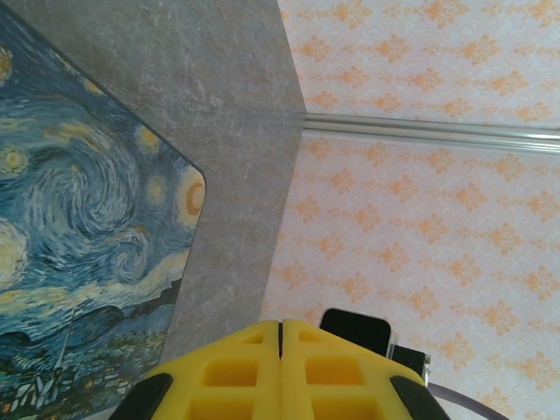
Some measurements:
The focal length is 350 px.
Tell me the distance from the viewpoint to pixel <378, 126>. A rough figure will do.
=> 722 mm
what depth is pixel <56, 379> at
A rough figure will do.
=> 127 mm
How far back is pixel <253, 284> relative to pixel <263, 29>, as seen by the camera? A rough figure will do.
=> 117 mm
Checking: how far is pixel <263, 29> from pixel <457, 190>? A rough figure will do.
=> 473 mm
